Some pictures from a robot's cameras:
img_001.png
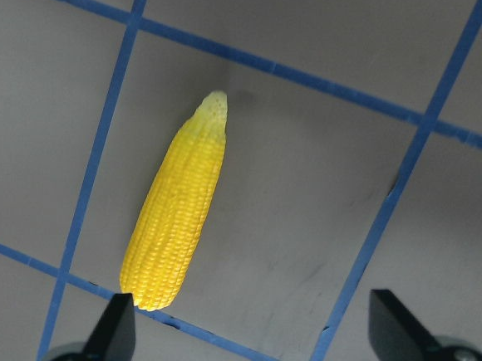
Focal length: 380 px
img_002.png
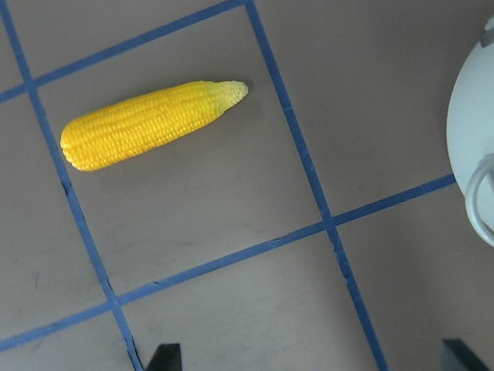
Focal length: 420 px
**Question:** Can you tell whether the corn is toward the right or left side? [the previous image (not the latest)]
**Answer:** left

